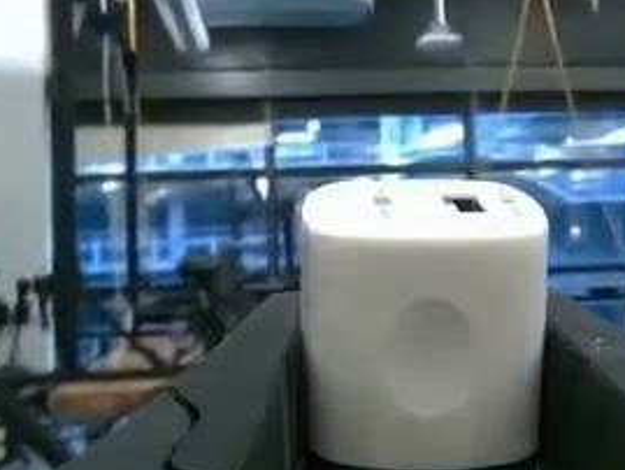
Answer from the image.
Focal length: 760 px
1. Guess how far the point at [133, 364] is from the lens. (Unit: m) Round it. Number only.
2.0
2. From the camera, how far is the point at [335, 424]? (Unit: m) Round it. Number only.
0.1
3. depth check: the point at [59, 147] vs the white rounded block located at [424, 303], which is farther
point at [59, 147]
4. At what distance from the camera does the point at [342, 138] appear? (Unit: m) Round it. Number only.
4.7
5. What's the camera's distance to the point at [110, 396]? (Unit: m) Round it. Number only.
1.7
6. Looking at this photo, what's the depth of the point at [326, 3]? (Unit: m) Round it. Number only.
4.3
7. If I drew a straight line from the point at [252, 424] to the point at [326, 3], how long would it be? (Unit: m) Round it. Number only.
4.5
